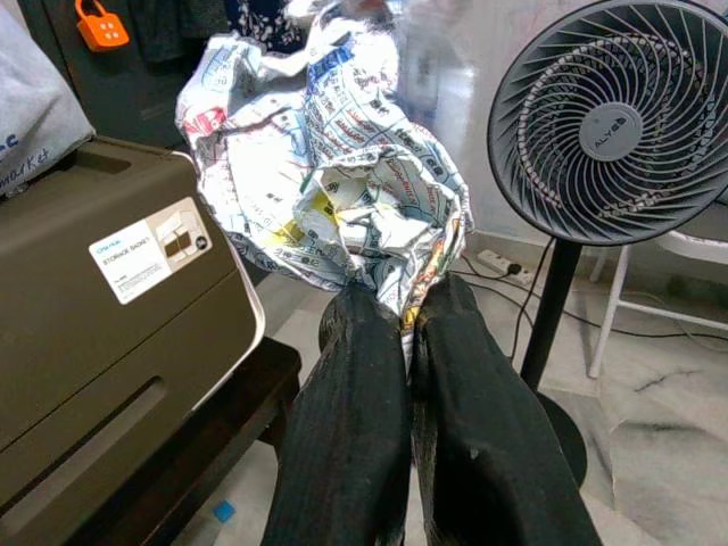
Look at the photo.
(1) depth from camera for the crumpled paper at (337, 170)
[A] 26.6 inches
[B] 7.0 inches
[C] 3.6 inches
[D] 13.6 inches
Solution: [C]
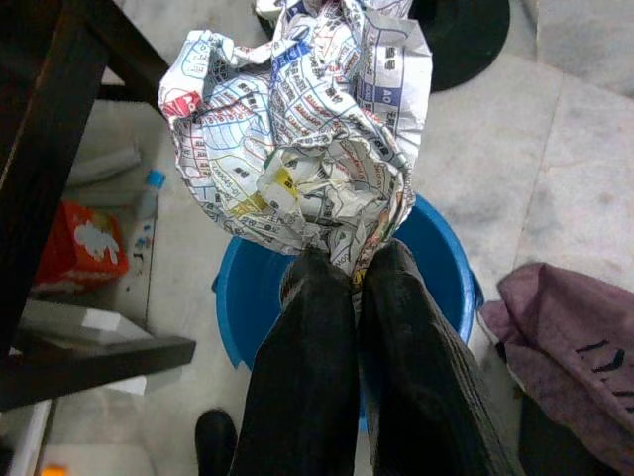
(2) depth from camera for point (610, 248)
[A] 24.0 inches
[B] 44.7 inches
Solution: [A]
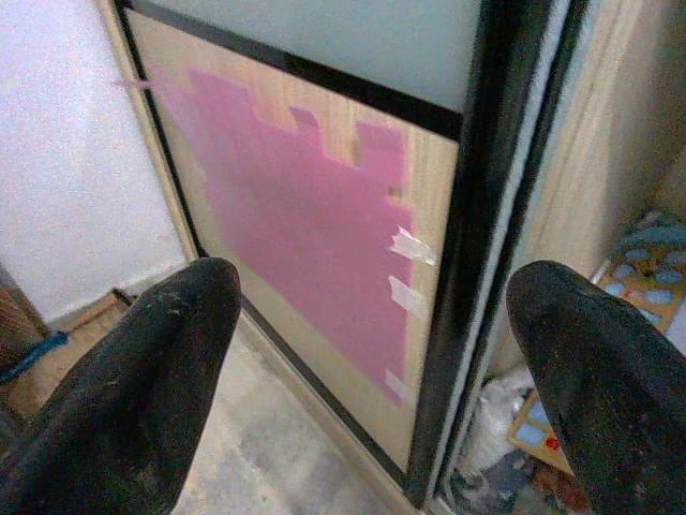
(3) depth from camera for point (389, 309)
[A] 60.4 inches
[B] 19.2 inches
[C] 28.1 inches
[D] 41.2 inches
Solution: [B]
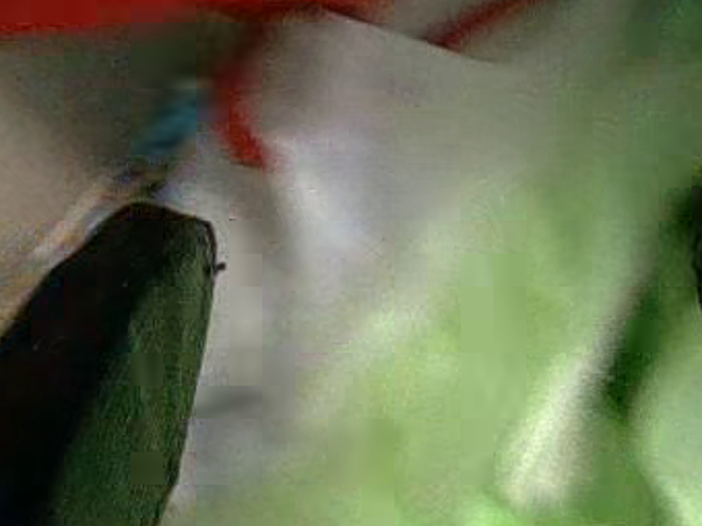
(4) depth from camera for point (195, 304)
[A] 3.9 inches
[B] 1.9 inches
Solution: [A]
